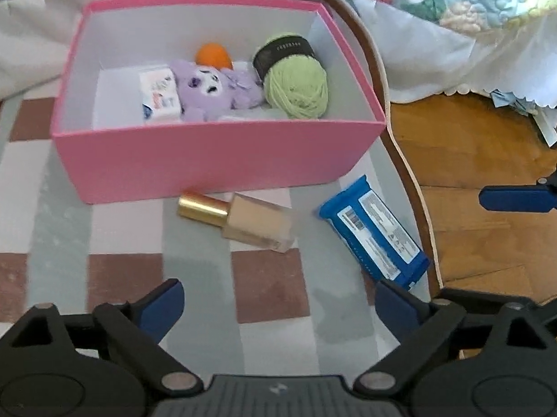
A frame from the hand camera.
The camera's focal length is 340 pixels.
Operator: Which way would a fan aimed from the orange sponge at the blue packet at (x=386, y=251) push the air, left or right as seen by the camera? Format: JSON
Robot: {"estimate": "right"}
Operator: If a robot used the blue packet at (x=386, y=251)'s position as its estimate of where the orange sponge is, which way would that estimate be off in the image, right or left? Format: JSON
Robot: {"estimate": "right"}
